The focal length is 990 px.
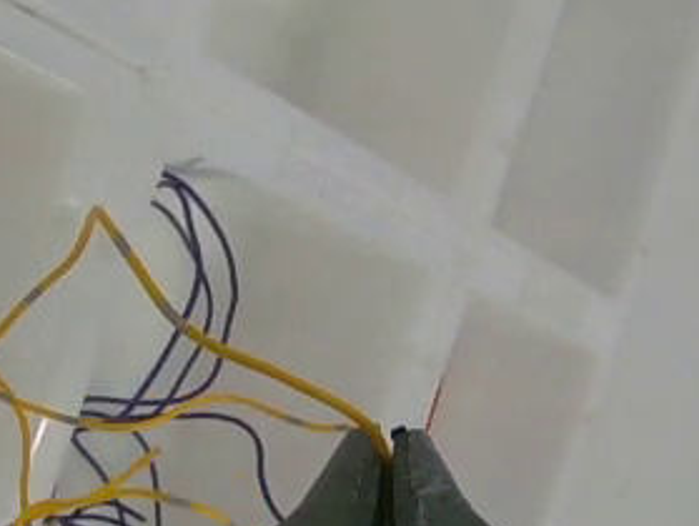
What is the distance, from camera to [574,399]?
37.7 cm

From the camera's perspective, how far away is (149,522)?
31.7cm

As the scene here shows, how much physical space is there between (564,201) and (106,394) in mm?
198

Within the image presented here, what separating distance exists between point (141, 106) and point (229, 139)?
0.080 ft

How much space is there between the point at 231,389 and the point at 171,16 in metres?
0.14

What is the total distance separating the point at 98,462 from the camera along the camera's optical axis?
0.992 feet

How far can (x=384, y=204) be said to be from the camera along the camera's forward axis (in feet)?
0.88

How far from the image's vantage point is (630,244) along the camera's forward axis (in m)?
0.38

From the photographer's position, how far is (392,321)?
29.0 centimetres

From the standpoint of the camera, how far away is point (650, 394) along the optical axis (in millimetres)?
598

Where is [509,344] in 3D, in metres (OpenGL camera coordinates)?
(0.066, -0.034, -0.399)

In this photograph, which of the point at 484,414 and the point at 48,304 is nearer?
the point at 48,304

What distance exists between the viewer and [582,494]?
558mm

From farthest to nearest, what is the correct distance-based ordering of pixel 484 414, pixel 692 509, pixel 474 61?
pixel 692 509 > pixel 484 414 > pixel 474 61

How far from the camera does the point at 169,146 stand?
21.4 cm

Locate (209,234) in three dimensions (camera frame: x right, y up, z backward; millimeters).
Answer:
(-44, 9, -316)

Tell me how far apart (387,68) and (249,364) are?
10.3 centimetres

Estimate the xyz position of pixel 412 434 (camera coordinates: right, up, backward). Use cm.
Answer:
(0.9, -2.4, -13.8)

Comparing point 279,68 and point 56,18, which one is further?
point 279,68

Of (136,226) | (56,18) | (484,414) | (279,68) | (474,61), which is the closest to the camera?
(56,18)

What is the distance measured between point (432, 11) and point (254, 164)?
0.11m

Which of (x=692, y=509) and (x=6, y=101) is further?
(x=692, y=509)
